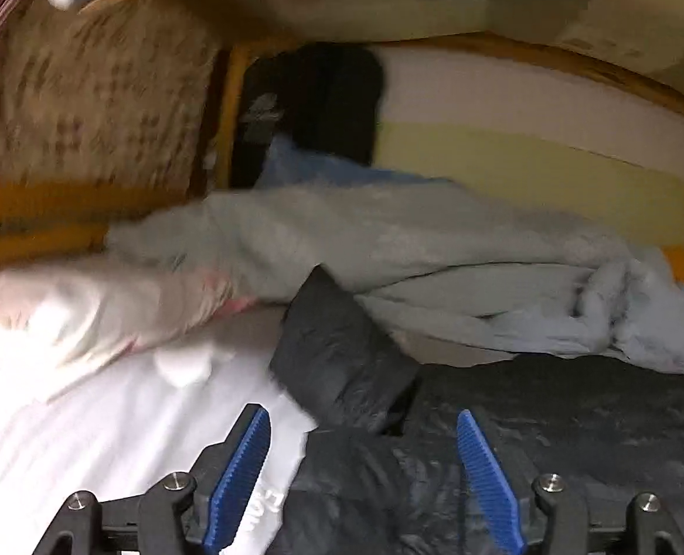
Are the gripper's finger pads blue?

Yes, both finger pads are blue.

Determine whether the spot seen at (422, 264) or the spot seen at (69, 312) is closer to the camera. Use a full sentence.

Comparing the spot seen at (422, 264) with the spot seen at (69, 312), the nearer to the camera is the spot seen at (69, 312).

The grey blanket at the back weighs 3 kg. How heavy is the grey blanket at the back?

The grey blanket weighs 3 kg.

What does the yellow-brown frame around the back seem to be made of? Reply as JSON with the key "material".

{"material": "wood"}

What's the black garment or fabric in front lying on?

a bed with a white sheet

